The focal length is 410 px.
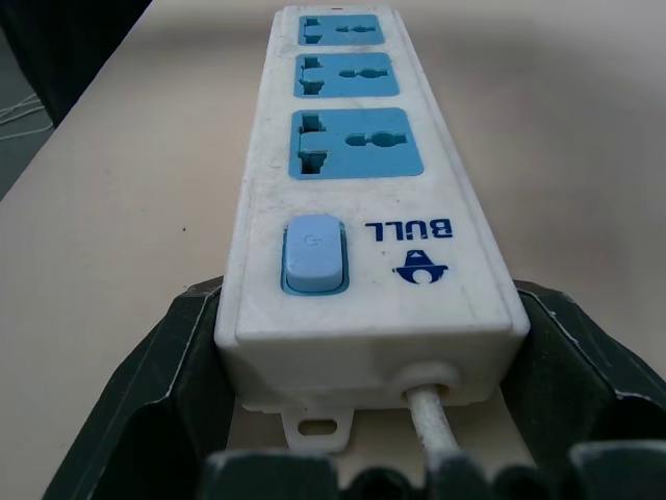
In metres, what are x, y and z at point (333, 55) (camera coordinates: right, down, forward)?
(0.002, -0.070, 0.146)

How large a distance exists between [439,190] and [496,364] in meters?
0.039

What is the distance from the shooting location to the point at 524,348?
2.90 inches

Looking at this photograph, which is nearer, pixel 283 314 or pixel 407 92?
pixel 283 314

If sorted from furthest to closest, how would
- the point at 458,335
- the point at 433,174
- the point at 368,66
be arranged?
the point at 368,66 → the point at 433,174 → the point at 458,335

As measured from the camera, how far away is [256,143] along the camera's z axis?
4.30 inches

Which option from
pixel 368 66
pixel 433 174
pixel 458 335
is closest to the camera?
pixel 458 335

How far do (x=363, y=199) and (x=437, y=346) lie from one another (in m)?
0.036

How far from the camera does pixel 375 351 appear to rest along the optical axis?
0.231 feet

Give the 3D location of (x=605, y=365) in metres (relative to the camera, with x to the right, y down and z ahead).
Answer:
(0.042, 0.017, 0.061)

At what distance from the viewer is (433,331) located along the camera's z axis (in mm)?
68

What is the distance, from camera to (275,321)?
0.069 meters

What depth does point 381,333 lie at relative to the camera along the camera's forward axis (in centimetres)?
6.8

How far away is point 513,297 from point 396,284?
0.81 inches

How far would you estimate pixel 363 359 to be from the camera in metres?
0.072

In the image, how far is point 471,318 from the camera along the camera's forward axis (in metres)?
0.069

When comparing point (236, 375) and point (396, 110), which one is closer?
point (236, 375)

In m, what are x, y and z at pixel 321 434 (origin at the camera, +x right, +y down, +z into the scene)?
(-0.001, 0.039, 0.087)

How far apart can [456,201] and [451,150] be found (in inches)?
0.84

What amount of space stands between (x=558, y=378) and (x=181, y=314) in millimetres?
64

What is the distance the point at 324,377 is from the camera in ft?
0.245

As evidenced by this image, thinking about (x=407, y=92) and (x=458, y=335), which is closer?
(x=458, y=335)
